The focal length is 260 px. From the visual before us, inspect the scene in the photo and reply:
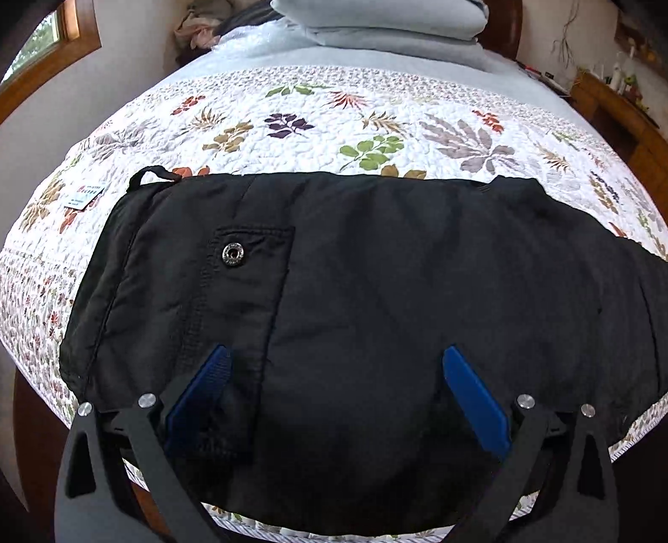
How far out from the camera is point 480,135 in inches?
12.98

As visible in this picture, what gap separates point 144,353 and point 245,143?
26.3 centimetres

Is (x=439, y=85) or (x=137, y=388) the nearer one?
(x=137, y=388)

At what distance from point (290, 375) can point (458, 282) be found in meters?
0.095

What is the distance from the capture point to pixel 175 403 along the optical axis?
0.202 ft

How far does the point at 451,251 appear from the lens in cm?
13.4

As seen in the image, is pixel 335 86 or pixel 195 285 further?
pixel 335 86

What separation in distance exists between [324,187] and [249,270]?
0.067 metres

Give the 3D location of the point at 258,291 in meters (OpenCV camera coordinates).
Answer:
(-0.035, 0.009, 0.116)

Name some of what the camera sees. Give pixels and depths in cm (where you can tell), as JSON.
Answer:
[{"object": "snap pocket", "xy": [234, 253], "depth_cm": 12.4}, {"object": "floral quilt", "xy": [335, 119], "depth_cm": 31.6}, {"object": "small card", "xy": [87, 193]}]

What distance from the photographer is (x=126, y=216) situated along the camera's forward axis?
0.423ft

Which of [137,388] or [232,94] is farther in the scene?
[232,94]

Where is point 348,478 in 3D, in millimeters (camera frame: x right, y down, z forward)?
(6, 84, 81)

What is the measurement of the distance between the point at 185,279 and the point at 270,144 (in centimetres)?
22.2

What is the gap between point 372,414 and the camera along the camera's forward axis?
3.72 inches

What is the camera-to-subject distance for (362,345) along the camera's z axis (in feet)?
0.356

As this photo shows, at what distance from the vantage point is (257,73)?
45.6 cm

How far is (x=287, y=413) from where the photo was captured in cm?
9.3
